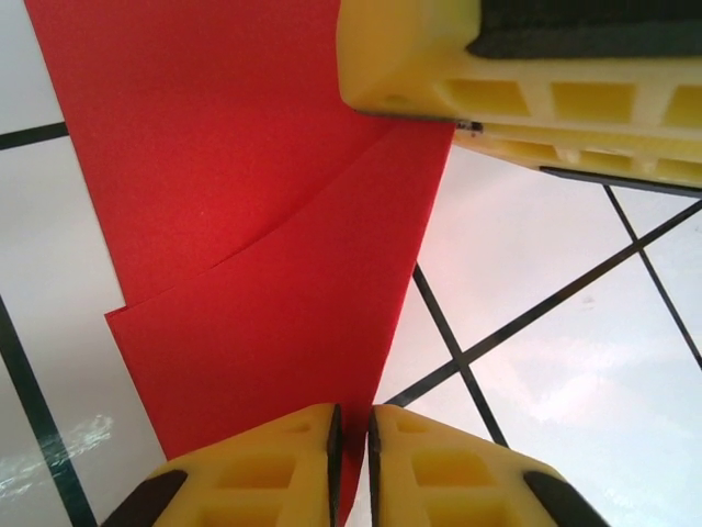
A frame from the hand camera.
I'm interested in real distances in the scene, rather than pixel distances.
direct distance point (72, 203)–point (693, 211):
24 cm
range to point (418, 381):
12 cm
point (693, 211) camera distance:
19 cm
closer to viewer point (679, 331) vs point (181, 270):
point (181, 270)
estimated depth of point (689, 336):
17 cm
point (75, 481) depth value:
9 cm
